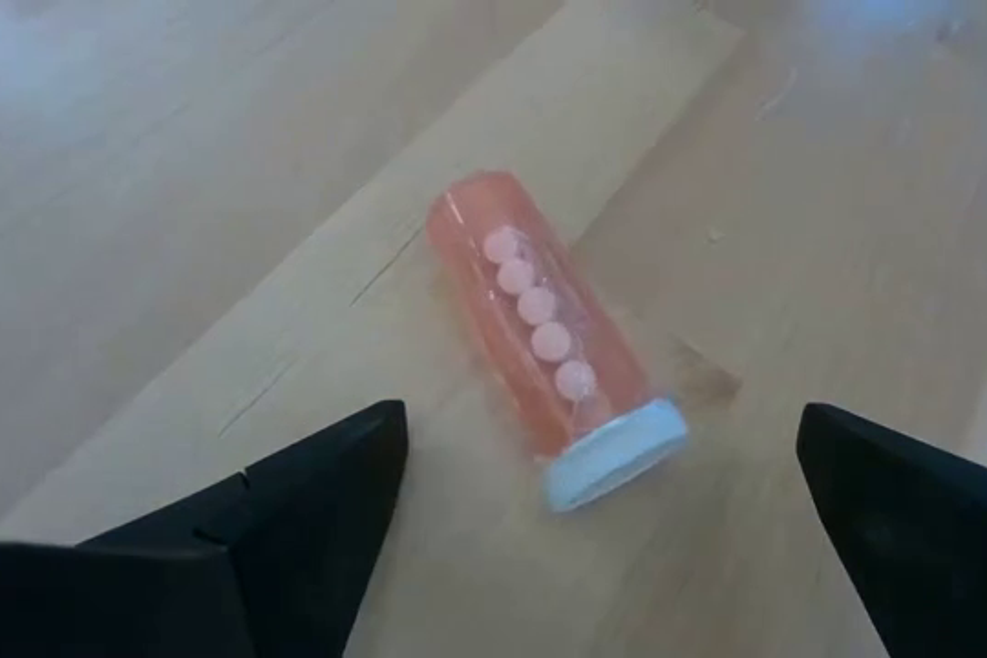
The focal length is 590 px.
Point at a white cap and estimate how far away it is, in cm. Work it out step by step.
Position in the image: (611, 456)
Edge pixels: (545, 491), (682, 417)
Size in the image = √((682 − 545)² + (491 − 417)²) = 156 px
Real size ≈ 2.9 cm
Depth = focal length × real size / size in the image = 590 × 2.9 / 156 = 11.0 cm
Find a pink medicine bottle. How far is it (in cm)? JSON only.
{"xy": [543, 357], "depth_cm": 11.8}
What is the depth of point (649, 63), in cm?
16.6
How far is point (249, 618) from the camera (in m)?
0.06
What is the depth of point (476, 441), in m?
0.12
